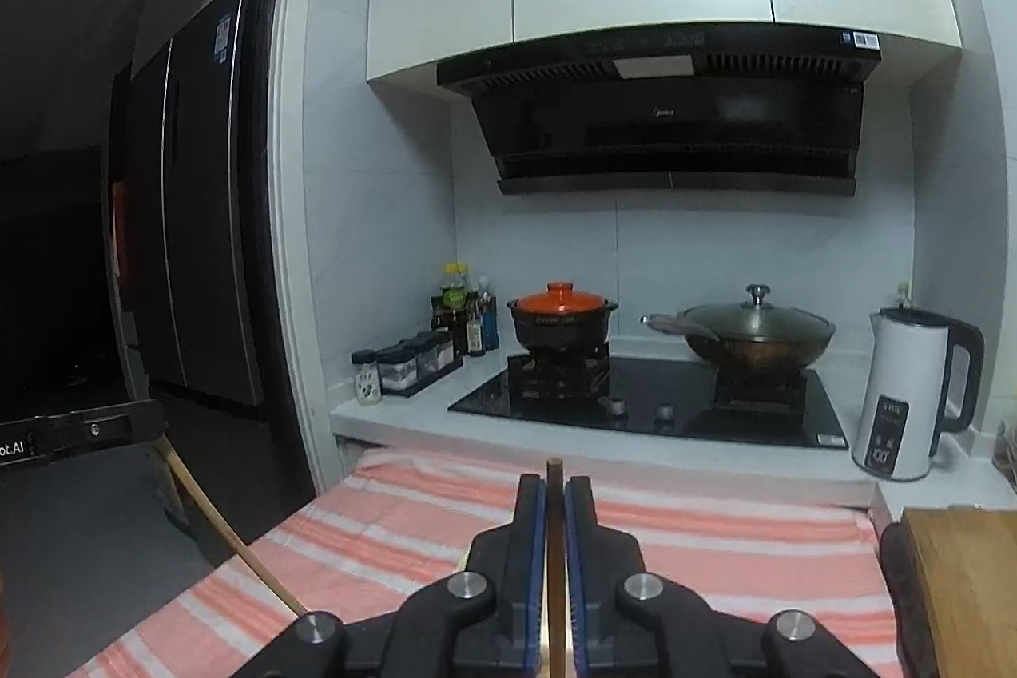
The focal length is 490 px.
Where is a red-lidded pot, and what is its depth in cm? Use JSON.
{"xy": [558, 319], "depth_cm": 100.2}
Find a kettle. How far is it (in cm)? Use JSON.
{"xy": [903, 409], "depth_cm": 56.9}
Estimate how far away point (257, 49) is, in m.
0.717
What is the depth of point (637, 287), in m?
1.275
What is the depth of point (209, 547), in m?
1.418
